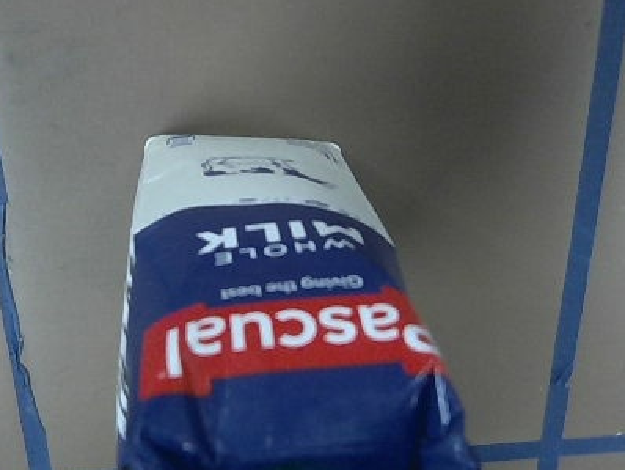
Which is further into the scene, the point at (145, 404) or the point at (544, 73)? Answer: point at (544, 73)
From the camera, how far is the point at (418, 101), in centimeters? Digits only. Answer: 28.1
Depth estimate for the point at (278, 378), please. (in centimeters) Digits only. Answer: 12.0
I'd like to know the distance between the point at (145, 404) and the point at (181, 385). (in centimeters) Digits only. Answer: 0.6
Tell me the distance from the viewpoint to the point at (181, 385). (in centimeters) Digits only. Answer: 11.7
Next, the distance between the point at (517, 98) and the point at (278, 378). (in centimeters) Digits only. Answer: 20.1
